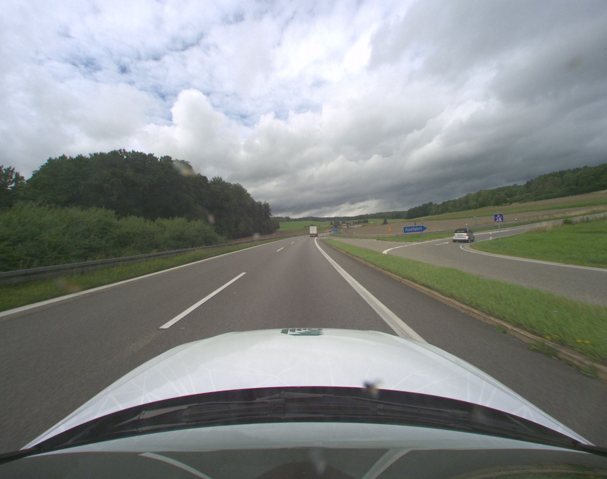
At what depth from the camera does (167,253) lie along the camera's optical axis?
13195 mm

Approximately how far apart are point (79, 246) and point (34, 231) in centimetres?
150

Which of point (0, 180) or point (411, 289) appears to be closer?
point (411, 289)

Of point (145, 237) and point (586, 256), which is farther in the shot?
point (145, 237)

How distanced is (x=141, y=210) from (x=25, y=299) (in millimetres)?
84675

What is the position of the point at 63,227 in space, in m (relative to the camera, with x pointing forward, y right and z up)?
(9.40, -9.05, 0.46)

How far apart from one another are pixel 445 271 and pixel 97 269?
1127 cm

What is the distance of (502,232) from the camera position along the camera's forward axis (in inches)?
1439

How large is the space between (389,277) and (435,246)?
58.8ft

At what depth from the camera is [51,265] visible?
7832mm

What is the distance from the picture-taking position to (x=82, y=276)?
7.65m

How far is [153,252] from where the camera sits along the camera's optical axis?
42.0ft

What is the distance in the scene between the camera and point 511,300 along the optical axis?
436cm

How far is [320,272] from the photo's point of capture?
10.1 meters

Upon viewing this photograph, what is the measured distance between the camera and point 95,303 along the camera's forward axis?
5794 mm

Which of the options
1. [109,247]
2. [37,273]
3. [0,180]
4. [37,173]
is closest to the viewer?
[37,273]

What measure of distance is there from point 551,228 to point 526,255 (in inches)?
814

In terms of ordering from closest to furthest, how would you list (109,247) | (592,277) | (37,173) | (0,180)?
(592,277), (109,247), (37,173), (0,180)

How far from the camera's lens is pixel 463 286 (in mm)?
5840

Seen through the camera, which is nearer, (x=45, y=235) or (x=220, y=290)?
(x=220, y=290)

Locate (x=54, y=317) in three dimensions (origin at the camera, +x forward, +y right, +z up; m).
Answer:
(4.76, -4.72, -1.46)

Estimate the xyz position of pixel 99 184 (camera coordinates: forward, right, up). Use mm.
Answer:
(59401, -48879, 13101)

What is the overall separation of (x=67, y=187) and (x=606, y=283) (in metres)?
82.3
